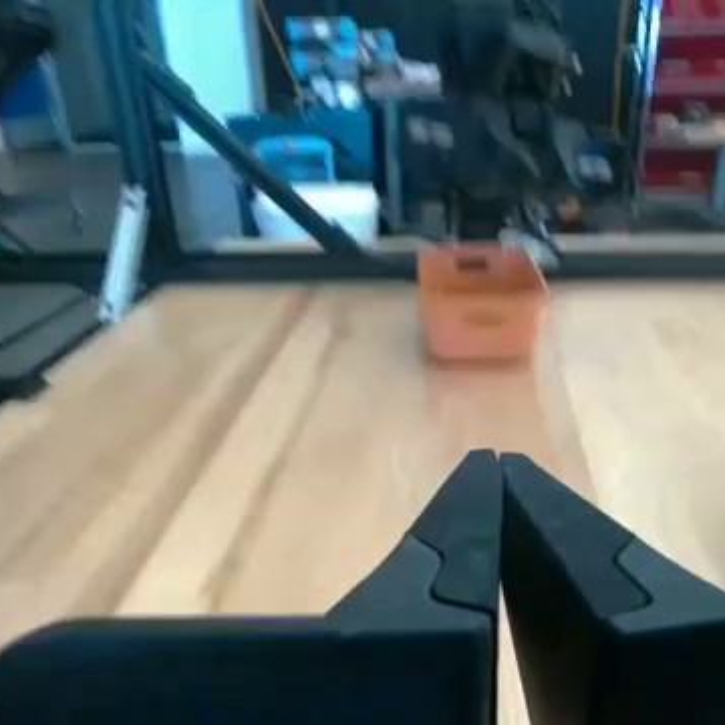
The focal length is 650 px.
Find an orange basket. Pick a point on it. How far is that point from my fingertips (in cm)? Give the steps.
Where the fingertips would meet: at (503, 479), depth ~ 10.9 cm
Orange basket: at (484, 303), depth ~ 49.8 cm
Ahead = object depth - fingertip depth = 49.8 - 10.9 = 38.9 cm
Right of the fingertips ~ 2.3 cm
Down from the fingertips ~ -6.8 cm
Straight-line distance = sqrt(ahead**2 + right**2 + down**2) = sqrt(38.9**2 + 2.3**2 + (-6.8)**2) = 39.6 cm
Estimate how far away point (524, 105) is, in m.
0.504
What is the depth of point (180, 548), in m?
0.336
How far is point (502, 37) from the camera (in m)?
0.496
